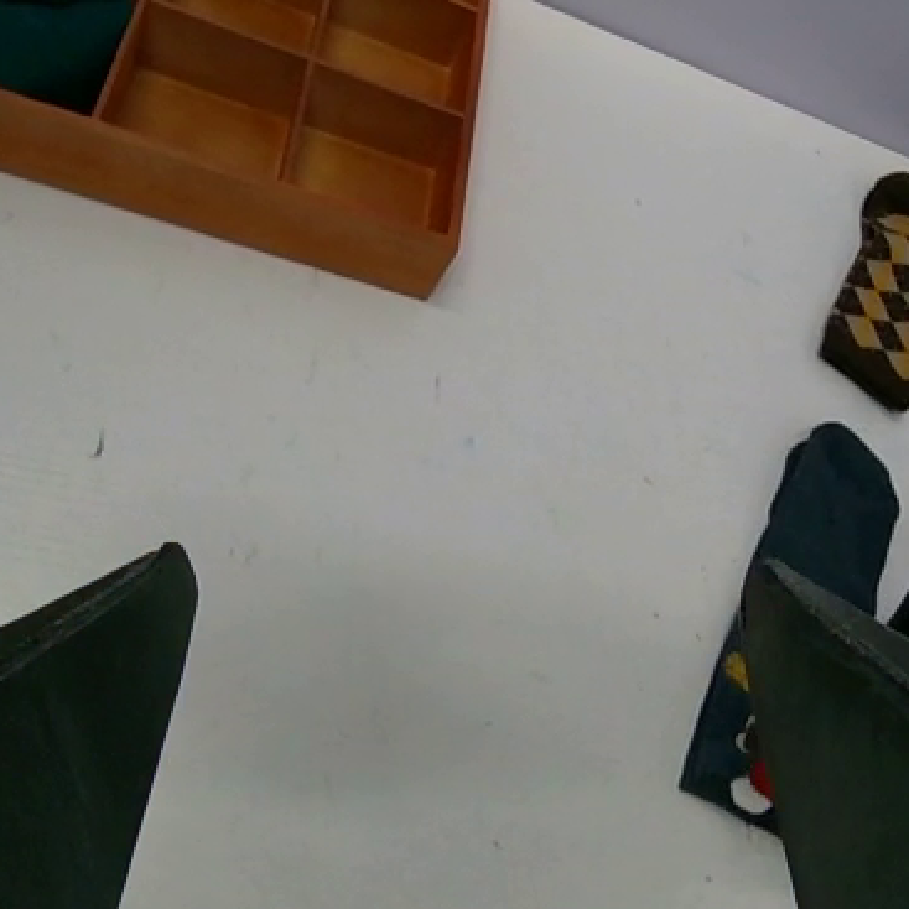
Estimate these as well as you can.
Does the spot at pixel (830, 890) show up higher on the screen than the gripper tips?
No.
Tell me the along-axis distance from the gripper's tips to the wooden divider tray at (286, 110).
Roughly 39.3cm ahead of the tips.
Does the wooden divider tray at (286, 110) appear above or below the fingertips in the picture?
The wooden divider tray at (286, 110) appears above the fingertips in the picture.
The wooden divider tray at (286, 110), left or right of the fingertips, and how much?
Probably 11.6cm to the left.
